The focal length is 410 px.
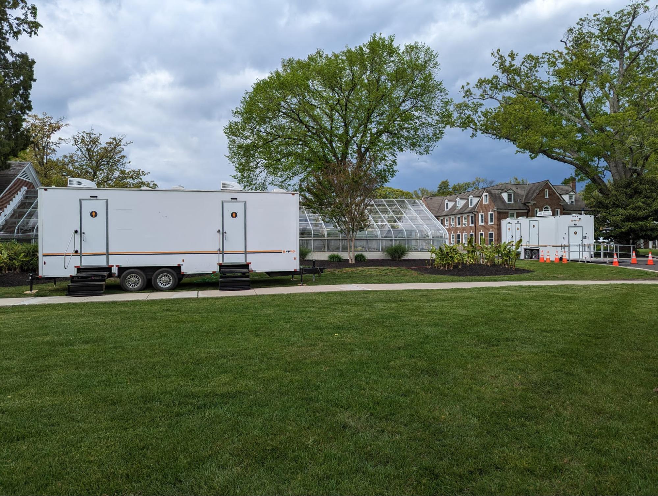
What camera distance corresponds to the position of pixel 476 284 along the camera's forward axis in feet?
47.1

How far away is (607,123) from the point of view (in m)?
31.5

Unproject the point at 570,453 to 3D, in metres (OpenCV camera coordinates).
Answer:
(1.81, 1.54, 3.11)

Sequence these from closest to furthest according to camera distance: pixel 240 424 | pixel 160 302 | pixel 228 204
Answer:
pixel 240 424, pixel 160 302, pixel 228 204

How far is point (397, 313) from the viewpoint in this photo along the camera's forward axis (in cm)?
855

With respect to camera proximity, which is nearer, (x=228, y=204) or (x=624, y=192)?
(x=228, y=204)

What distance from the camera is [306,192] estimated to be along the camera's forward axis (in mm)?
24656

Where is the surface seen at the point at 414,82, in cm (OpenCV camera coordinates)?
(626, -1208, 3036)

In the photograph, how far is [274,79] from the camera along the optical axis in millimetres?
28641

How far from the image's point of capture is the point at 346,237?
25.5 m

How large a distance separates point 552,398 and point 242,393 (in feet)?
10.3

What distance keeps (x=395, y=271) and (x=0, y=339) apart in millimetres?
14656

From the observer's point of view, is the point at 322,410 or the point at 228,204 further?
the point at 228,204

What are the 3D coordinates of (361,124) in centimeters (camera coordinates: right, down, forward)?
(242, -908, 3048)

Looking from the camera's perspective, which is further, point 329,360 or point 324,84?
point 324,84

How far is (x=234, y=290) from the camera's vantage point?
13.1 meters

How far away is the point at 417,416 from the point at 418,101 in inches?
1201

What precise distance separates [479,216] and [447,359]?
5485 cm

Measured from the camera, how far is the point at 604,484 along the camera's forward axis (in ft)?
8.97

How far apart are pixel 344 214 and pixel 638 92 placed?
29016 mm

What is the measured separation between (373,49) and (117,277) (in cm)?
2340

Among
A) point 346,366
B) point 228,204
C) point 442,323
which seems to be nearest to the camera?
point 346,366

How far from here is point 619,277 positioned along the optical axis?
17.2 metres
